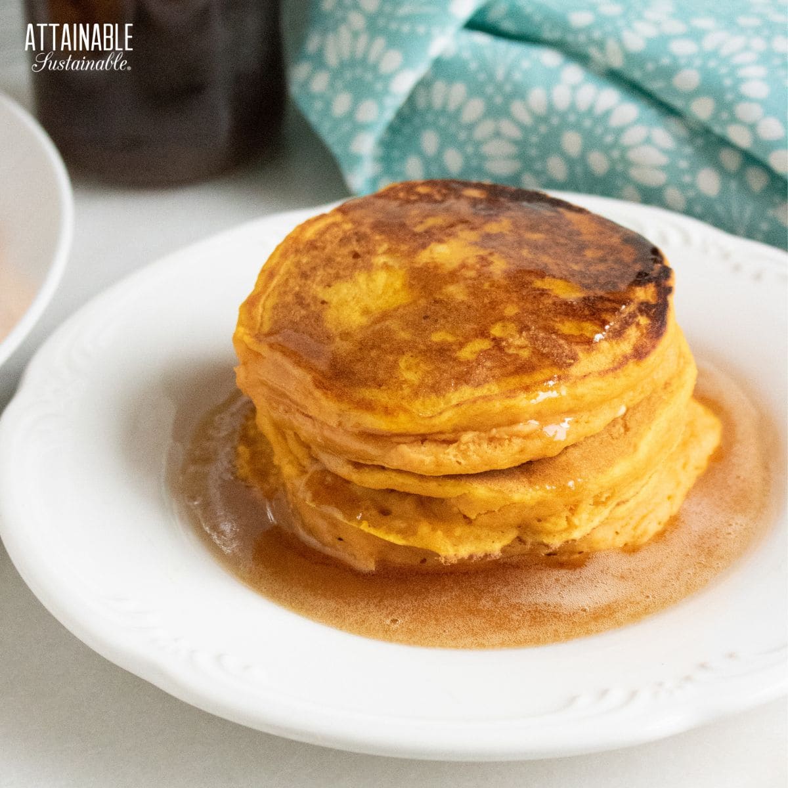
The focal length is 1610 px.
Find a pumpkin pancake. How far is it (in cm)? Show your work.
Location: (505, 527)
Opposite edges: (284, 519), (694, 480)
Apparent size = √((694 − 284)² + (519 − 480)²) = 412 px
Actual size ≈ 9.3 cm
Depth = focal length × actual size / apparent size = 1610 × 9.3 / 412 = 36.3 cm
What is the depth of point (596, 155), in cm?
50.1
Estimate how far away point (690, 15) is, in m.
0.50
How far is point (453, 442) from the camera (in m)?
0.35
